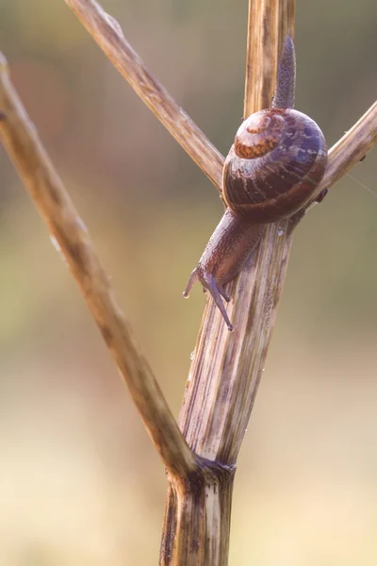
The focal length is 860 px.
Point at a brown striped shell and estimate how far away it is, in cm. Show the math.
Position in the image: (273, 165)
Edges: (244, 217), (303, 114)
Span in the image = √((303 - 244)² + (217 - 114)²) = 119 px
True span ≈ 2.3 cm
Depth = focal length × true span / span in the image = 860 × 2.3 / 119 = 16.6 cm
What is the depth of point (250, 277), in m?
0.156
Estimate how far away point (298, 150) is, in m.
0.167
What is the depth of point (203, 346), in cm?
15.4
